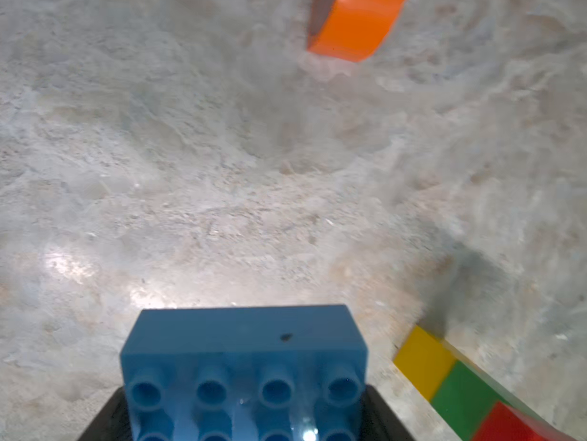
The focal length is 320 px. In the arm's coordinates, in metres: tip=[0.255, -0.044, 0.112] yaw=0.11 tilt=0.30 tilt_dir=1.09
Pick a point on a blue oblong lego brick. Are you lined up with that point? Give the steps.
Blue oblong lego brick: pixel (243, 385)
Where the gripper would land: (246, 398)
Error right in the image ≈ -0.003 m
Error up in the image ≈ 0.012 m
Image right, in the arm's axes = (cos(yaw), sin(yaw)) = (cos(0.11), sin(0.11)) = (0.994, 0.110)
Image up, in the arm's axes = (-sin(yaw), cos(yaw)) = (-0.110, 0.994)
Move = error right × image right + error up × image up = -0.003 × (0.994, 0.110) + 0.012 × (-0.110, 0.994) = (-0.004, 0.012) m
Target = tip + move = (0.255, -0.044) + (-0.004, 0.012) = (0.251, -0.032) m
Length of the move = √((-0.004)² + 0.012²) = 0.013 m
Lined up (within 0.02 m)? 0.013 < 0.02, so yes
